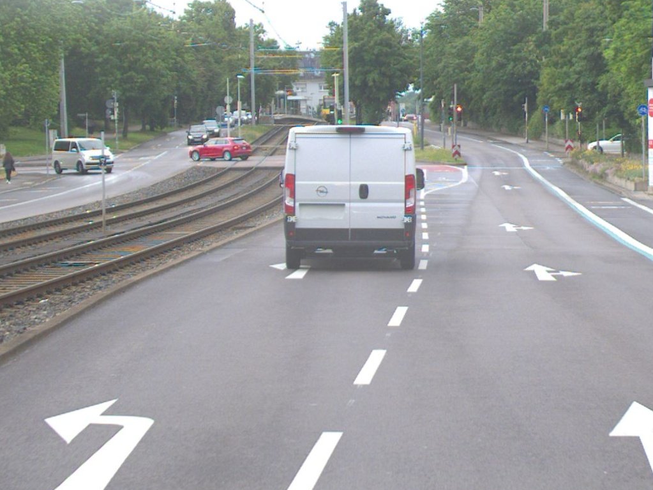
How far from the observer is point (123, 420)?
1363cm

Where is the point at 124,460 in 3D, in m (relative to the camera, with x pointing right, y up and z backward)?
(-1.08, -1.14, -11.78)

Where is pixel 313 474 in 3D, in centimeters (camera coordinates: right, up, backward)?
(-7, -117, -1129)

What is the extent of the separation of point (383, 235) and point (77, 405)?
18509 millimetres

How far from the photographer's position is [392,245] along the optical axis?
108 feet

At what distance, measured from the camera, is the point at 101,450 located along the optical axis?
1213 centimetres

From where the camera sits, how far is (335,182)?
3270 centimetres

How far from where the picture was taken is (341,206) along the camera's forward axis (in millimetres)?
32652

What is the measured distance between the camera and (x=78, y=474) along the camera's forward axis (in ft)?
36.8

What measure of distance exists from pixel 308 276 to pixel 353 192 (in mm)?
1874

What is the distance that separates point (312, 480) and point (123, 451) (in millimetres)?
1626

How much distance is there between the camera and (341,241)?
32710 mm

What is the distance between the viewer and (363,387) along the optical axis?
15790 millimetres

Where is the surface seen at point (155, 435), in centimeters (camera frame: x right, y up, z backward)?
(-100, -111, -1288)

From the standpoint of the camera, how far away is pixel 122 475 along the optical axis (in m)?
11.2
